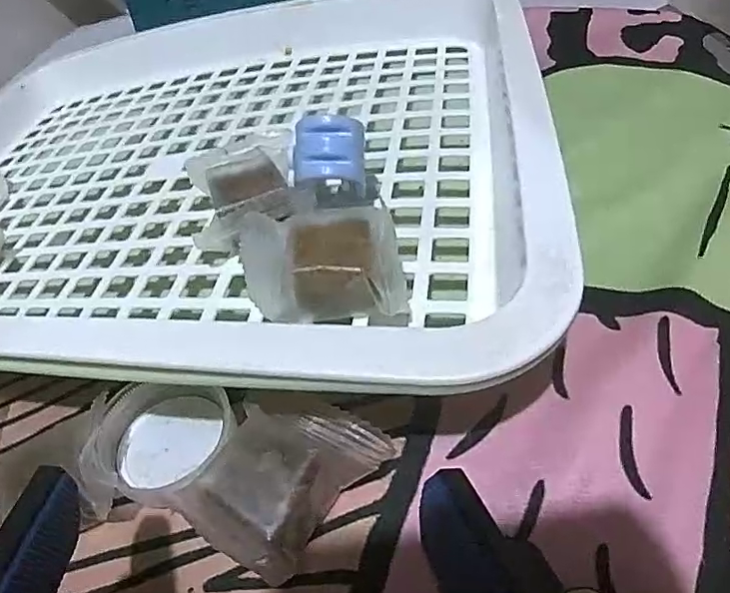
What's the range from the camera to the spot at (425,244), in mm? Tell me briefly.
It's about 192 mm away.
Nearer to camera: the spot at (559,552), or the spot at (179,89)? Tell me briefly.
The spot at (559,552), I think.
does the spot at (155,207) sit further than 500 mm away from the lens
no
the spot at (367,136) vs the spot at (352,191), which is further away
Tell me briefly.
I think the spot at (367,136).
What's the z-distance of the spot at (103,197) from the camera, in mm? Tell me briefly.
253 mm.
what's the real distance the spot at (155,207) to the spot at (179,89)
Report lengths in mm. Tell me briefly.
About 122 mm.
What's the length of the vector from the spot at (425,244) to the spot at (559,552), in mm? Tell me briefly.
Roughly 102 mm.
